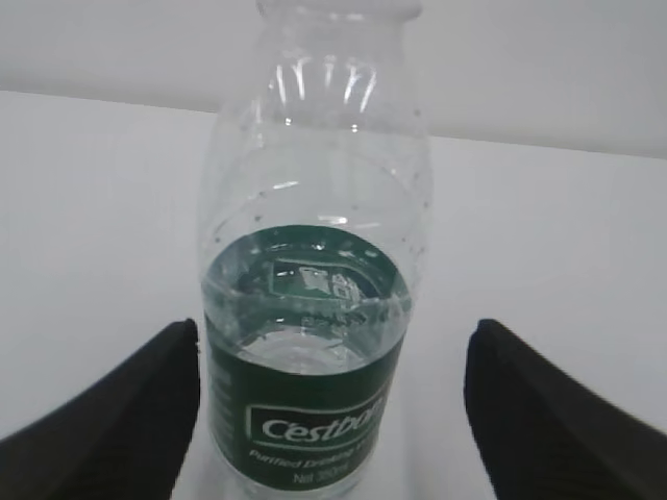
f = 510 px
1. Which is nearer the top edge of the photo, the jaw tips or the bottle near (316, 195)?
the bottle near (316, 195)
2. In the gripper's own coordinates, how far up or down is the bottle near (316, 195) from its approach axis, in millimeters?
41 millimeters down
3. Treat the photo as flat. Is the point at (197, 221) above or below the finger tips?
above
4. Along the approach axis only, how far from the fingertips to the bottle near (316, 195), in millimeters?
208 millimeters
